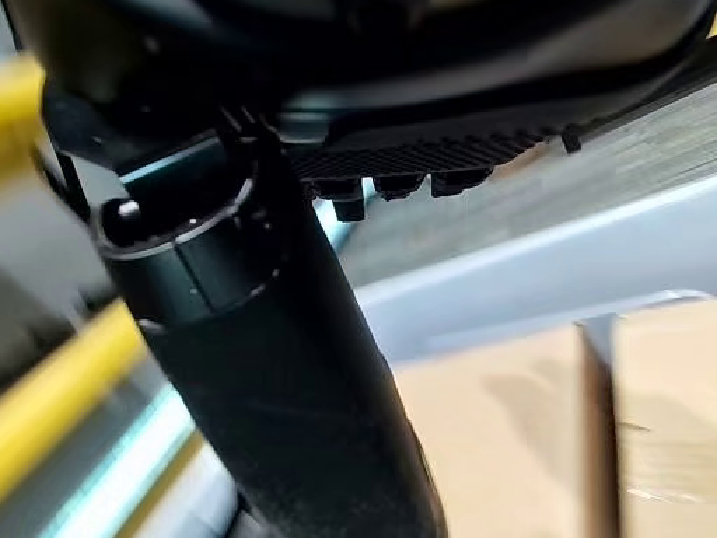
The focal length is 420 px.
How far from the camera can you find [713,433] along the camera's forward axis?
0.813 ft

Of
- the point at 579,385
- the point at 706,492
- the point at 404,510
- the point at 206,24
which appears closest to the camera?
the point at 206,24

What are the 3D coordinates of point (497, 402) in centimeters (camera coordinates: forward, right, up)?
(33.4, 10.8, -10.5)

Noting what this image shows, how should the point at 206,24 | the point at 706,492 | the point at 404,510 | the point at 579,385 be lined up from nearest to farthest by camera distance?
the point at 206,24
the point at 404,510
the point at 706,492
the point at 579,385

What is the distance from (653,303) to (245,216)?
1.250ft

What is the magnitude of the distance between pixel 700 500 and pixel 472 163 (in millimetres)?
264

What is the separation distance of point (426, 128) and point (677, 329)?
334 millimetres

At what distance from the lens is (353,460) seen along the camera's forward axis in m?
0.063

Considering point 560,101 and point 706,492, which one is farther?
point 706,492

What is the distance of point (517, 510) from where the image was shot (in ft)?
0.865

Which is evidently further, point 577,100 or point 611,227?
point 611,227

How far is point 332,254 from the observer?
64 mm

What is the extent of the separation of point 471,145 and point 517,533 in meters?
0.270

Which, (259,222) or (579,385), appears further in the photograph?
(579,385)

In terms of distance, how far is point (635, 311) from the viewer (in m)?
0.332

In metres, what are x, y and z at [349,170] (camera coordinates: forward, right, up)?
(0.068, -0.002, 0.016)

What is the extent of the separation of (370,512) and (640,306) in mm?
355

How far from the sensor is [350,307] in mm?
64

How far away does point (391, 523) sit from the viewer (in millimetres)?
69

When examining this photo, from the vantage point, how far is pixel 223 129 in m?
0.051

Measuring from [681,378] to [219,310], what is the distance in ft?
1.071

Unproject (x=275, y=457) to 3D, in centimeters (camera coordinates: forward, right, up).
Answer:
(6.1, -1.2, -2.8)

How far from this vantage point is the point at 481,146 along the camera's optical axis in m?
0.065
